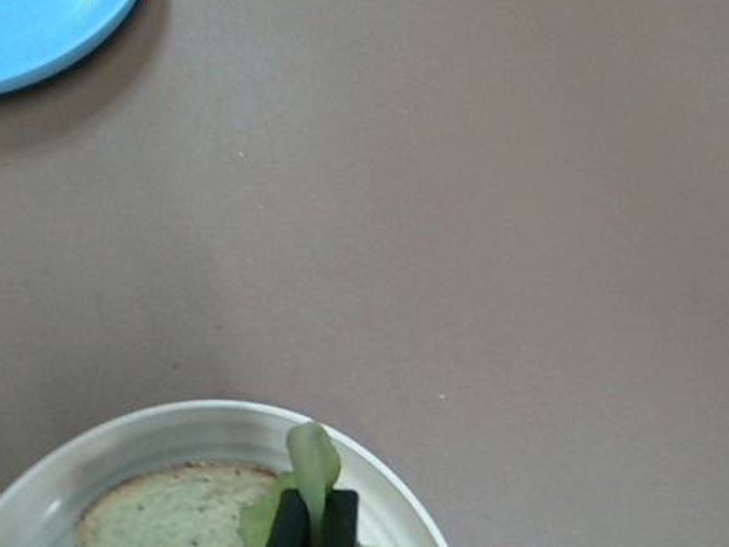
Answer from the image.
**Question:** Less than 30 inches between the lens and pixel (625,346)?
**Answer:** yes

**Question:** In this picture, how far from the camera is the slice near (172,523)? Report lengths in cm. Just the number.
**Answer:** 24.0

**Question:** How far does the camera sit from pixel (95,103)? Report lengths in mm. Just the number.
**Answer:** 332

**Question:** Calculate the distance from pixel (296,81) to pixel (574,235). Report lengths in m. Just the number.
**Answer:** 0.167

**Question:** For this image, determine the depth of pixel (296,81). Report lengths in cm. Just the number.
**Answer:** 34.7

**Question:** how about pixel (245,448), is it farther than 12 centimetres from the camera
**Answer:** yes

